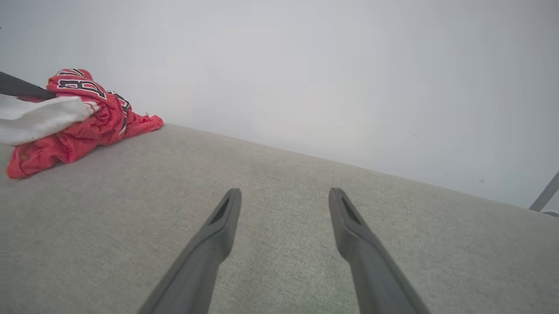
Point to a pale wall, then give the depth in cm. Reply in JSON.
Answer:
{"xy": [306, 66], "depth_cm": 43.8}

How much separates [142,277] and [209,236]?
0.410 feet

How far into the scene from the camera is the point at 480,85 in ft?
1.131

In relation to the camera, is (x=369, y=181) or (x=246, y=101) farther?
(x=246, y=101)

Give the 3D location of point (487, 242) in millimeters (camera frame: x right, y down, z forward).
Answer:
(200, 82, 197)

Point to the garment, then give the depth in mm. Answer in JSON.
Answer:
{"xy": [87, 121], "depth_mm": 309}

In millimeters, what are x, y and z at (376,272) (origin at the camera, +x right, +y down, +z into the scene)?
(28, 34, 61)

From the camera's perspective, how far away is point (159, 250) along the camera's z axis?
0.575 feet

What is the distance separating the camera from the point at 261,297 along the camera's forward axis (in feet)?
0.482

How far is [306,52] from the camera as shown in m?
0.424

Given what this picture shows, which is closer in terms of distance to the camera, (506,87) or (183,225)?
(183,225)

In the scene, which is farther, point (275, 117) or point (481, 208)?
point (275, 117)

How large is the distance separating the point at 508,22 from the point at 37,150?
69.4cm

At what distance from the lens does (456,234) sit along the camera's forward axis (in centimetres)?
20.3

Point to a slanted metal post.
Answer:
[546,193]

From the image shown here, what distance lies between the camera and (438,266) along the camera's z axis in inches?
6.76

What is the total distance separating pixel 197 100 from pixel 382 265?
0.579 metres

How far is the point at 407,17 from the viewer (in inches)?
13.35

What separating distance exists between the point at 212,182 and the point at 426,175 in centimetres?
43.3

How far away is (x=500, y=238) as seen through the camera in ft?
0.663
